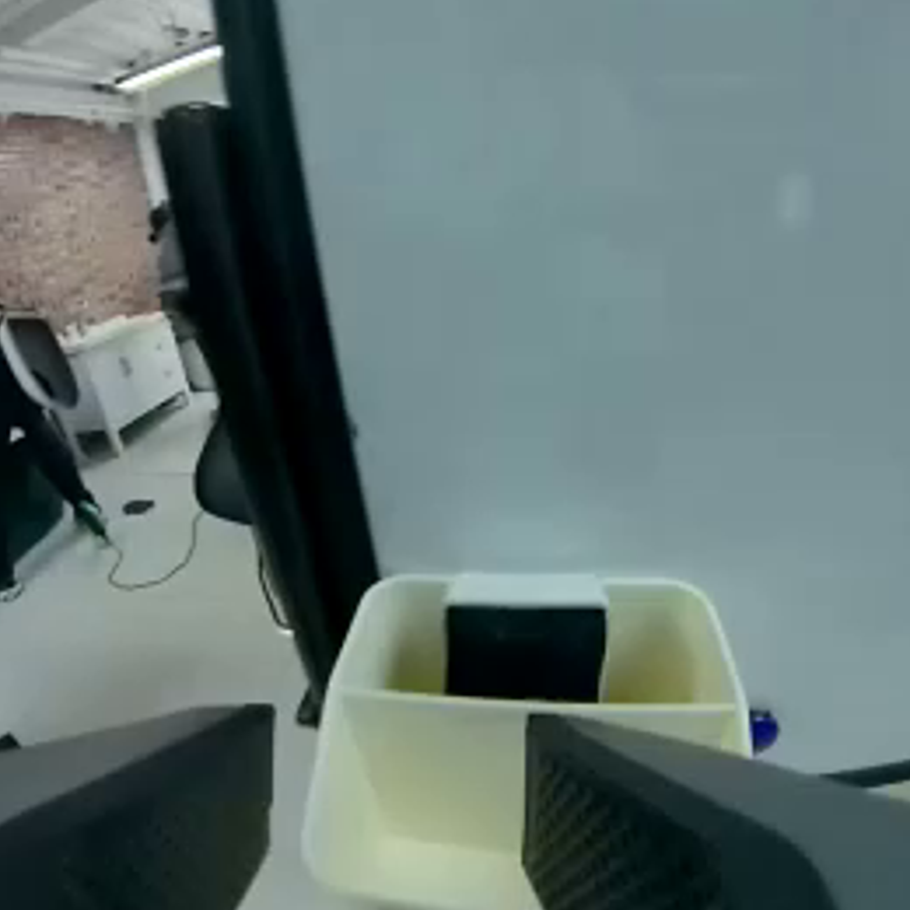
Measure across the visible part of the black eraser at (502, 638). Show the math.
Real span ≈ 5.7 cm
Edge pixels: (446, 638), (607, 638)
Span in pixels = 607 − 446 = 161 px
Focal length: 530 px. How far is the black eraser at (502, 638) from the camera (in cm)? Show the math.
Depth = focal length × real span ÷ span in pixels = 530 × 5.7 ÷ 161 = 18.8 cm
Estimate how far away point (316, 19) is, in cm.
12.4
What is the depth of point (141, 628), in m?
1.852
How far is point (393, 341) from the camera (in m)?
0.165
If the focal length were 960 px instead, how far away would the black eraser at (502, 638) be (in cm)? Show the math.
Depth = focal length × real span ÷ span in pixels = 960 × 5.7 ÷ 161 = 34.0 cm
